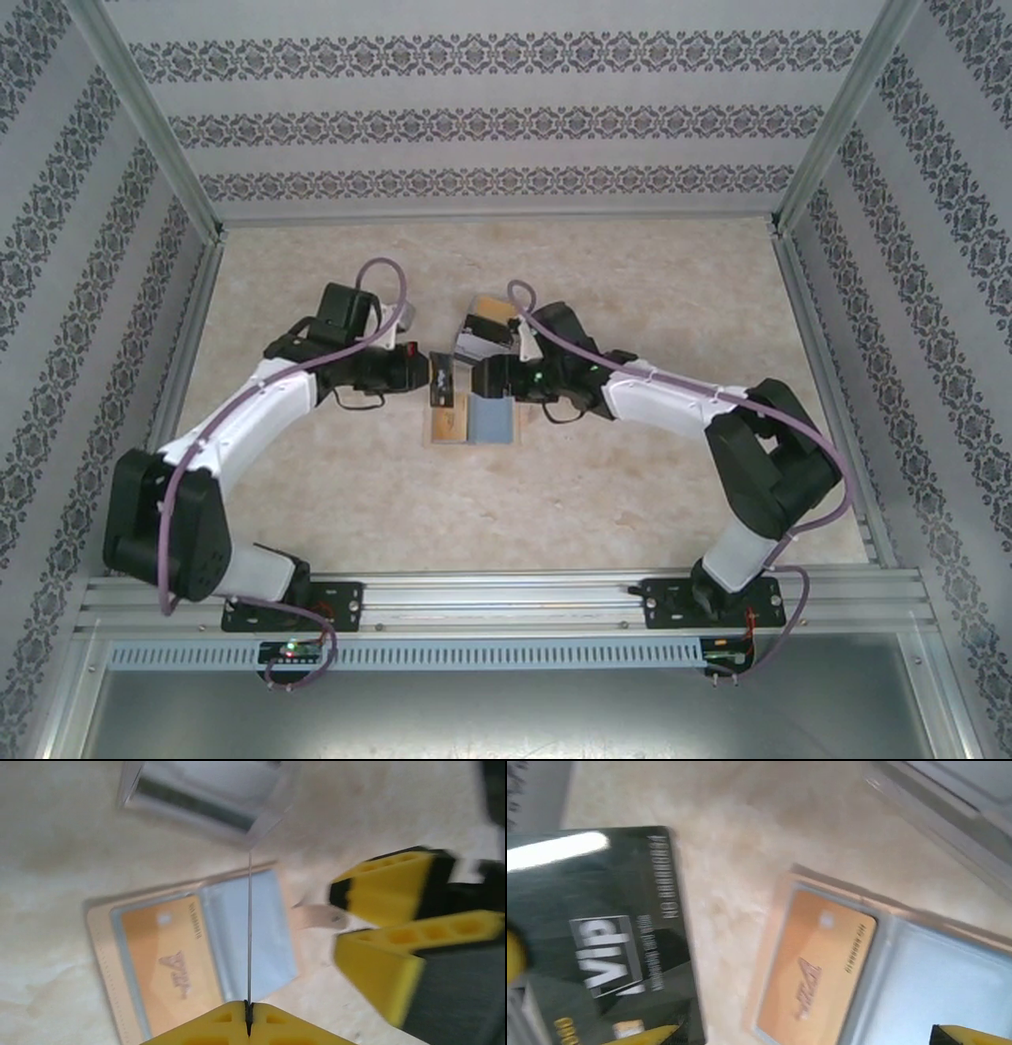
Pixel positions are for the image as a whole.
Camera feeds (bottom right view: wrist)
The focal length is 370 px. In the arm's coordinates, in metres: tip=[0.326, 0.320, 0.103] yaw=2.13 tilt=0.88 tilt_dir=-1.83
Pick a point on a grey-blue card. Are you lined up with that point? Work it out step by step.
Grey-blue card: at (958, 999)
Going straight down, the gripper lands at: (934, 1009)
Offset right in the image ≈ 0.011 m
Offset up in the image ≈ 0.005 m
Image right, in the arm's axes = (cos(yaw), sin(yaw)) = (cos(2.13), sin(2.13)) = (-0.531, 0.848)
Image up, in the arm's axes = (-sin(yaw), cos(yaw)) = (-0.848, -0.531)
Move = offset right × image right + offset up × image up = 0.011 × (-0.531, 0.848) + 0.005 × (-0.848, -0.531) = (-0.010, 0.007) m
Target = tip + move = (0.326, 0.320) + (-0.010, 0.007) = (0.316, 0.327) m
Distance to move = √((-0.010)² + 0.007²) = 0.012 m
Lined up (within 0.02 m)? 0.012 < 0.02, so yes
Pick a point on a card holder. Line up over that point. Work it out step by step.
Card holder: at (958, 778)
Going straight down, the gripper lands at: (934, 1009)
Offset right in the image ≈ 0.024 m
Offset up in the image ≈ 0.088 m
Image right, in the arm's axes = (cos(yaw), sin(yaw)) = (cos(2.13), sin(2.13)) = (-0.531, 0.848)
Image up, in the arm's axes = (-sin(yaw), cos(yaw)) = (-0.848, -0.531)
Move = offset right × image right + offset up × image up = 0.024 × (-0.531, 0.848) + 0.088 × (-0.848, -0.531) = (-0.087, -0.026) m
Target = tip + move = (0.326, 0.320) + (-0.087, -0.026) = (0.239, 0.294) m
Distance to move = √((-0.087)² + (-0.026)²) = 0.091 m
Lined up before the move (within 0.02 m)? 0.091 ≥ 0.02, so no
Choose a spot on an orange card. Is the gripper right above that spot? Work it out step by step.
Orange card: at (813, 976)
Going straight down, the gripper lands at: (934, 1009)
Offset right in the image ≈ -0.064 m
Offset up in the image ≈ 0.012 m
Image right, in the arm's axes = (cos(yaw), sin(yaw)) = (cos(2.13), sin(2.13)) = (-0.531, 0.848)
Image up, in the arm's axes = (-sin(yaw), cos(yaw)) = (-0.848, -0.531)
Move = offset right × image right + offset up × image up = -0.064 × (-0.531, 0.848) + 0.012 × (-0.848, -0.531) = (0.024, -0.061) m
Target = tip + move = (0.326, 0.320) + (0.024, -0.061) = (0.350, 0.259) m
Distance to move = √(0.024² + (-0.061)²) = 0.066 m
Lined up (within 0.02 m)? 0.066 ≥ 0.02, so no
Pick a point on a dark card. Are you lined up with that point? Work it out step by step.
Dark card: at (601, 938)
Going straight down, the gripper lands at: (934, 1009)
Offset right in the image ≈ -0.064 m
Offset up in the image ≈ 0.028 m
Image right, in the arm's axes = (cos(yaw), sin(yaw)) = (cos(2.13), sin(2.13)) = (-0.531, 0.848)
Image up, in the arm's axes = (-sin(yaw), cos(yaw)) = (-0.848, -0.531)
Move = offset right × image right + offset up × image up = -0.064 × (-0.531, 0.848) + 0.028 × (-0.848, -0.531) = (0.010, -0.069) m
Target = tip + move = (0.326, 0.320) + (0.010, -0.069) = (0.336, 0.251) m
Distance to move = √(0.010² + (-0.069)²) = 0.070 m
Lined up (within 0.02 m)? 0.070 ≥ 0.02, so no
